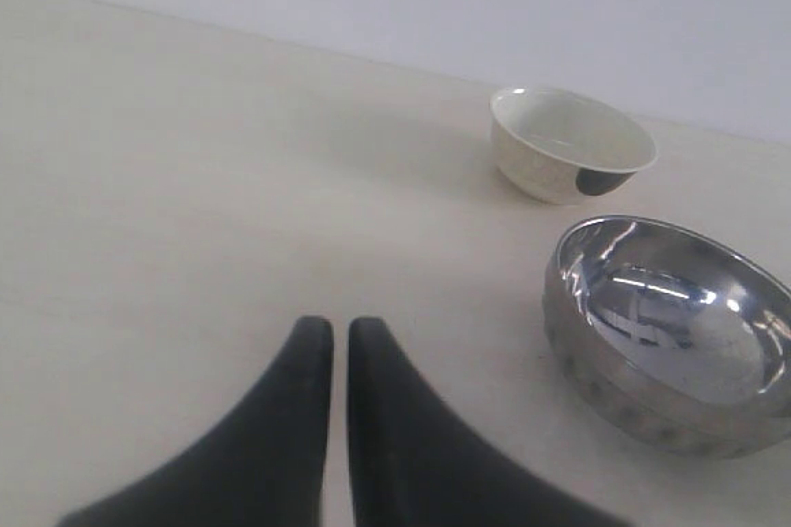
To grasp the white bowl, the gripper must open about 11.5cm.
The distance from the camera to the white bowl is 44.3cm.
